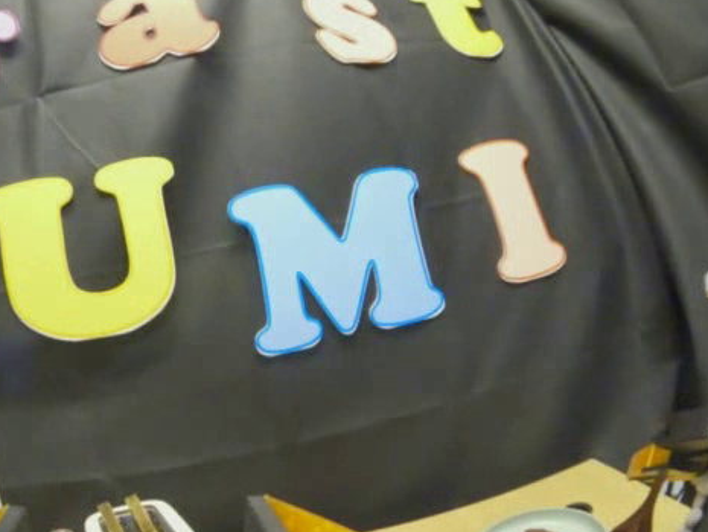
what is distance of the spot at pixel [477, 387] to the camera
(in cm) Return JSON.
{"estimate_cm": 92.5}

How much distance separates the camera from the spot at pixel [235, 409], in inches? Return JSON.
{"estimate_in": 31.5}

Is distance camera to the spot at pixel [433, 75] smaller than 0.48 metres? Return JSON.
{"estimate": false}

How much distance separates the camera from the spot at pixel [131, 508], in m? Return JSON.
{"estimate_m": 0.518}

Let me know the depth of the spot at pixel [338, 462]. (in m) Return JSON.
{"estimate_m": 0.842}

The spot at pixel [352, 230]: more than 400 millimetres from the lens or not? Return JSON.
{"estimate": true}

